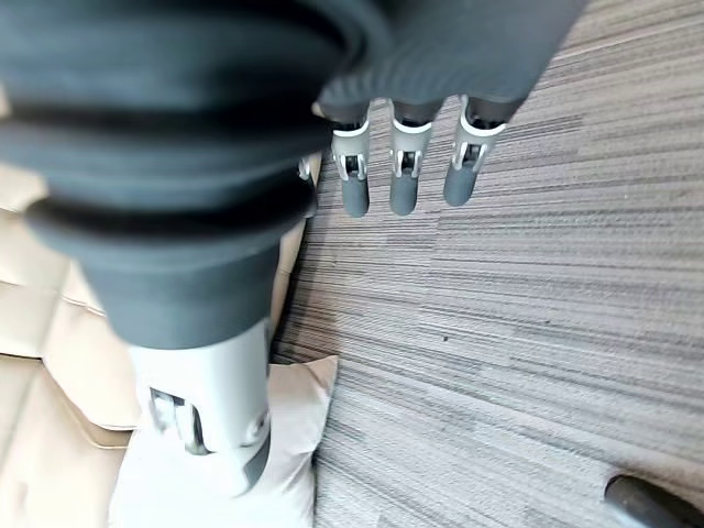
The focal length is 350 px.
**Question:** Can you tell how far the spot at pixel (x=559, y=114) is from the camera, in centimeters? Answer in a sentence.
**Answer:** Looking through the camera, the spot at pixel (x=559, y=114) is about 62.2 cm away.

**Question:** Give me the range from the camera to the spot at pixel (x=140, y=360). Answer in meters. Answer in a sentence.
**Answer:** The spot at pixel (x=140, y=360) appears at a camera distance of 0.087 m.

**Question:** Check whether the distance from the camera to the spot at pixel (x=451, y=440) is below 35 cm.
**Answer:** no

